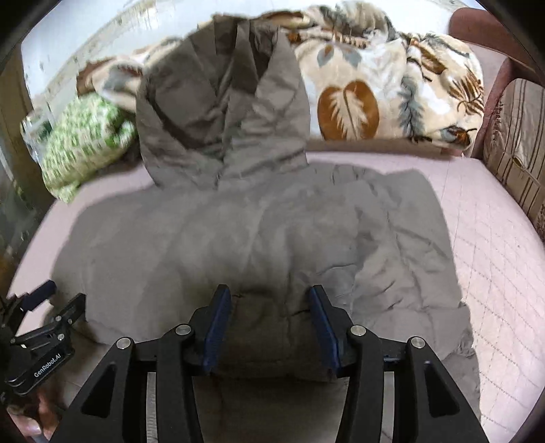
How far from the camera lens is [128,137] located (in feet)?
1.138

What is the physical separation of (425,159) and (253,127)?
34.9 cm

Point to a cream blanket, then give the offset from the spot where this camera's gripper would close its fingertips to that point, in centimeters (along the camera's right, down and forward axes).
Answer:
(391, 85), offset (20.9, -29.4, 11.6)

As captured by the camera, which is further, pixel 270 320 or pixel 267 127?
pixel 267 127

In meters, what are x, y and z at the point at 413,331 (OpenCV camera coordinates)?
(0.095, 0.064, 0.103)

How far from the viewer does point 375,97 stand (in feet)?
0.870

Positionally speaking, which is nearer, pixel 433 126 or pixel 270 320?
pixel 270 320

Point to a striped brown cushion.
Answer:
[514, 143]

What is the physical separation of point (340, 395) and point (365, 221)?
13.3 centimetres

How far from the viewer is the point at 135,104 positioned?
0.970 ft

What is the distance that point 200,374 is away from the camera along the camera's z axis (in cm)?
6.1

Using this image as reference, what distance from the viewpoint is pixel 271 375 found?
116 mm

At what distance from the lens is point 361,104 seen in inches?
10.99

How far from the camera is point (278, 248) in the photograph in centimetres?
13.7

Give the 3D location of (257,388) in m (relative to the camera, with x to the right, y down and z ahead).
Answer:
(-0.008, 0.105, 0.114)

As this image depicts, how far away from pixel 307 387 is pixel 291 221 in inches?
4.63

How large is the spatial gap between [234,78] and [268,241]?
0.264 meters

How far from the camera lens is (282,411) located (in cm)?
10.0
